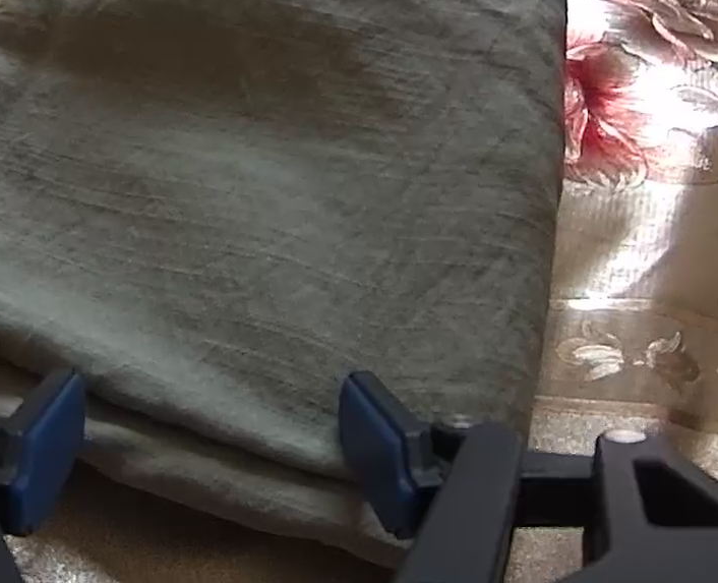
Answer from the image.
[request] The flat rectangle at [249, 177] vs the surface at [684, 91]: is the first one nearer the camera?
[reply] yes
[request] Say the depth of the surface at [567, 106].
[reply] 10.2 inches
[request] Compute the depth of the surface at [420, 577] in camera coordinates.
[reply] 2.6 inches
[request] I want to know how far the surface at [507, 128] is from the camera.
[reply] 8.4 inches
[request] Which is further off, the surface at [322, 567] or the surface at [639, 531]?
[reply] the surface at [322, 567]
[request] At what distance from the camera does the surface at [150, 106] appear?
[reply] 8.4 inches
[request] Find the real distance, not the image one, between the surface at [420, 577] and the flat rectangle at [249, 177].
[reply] 6.0 inches
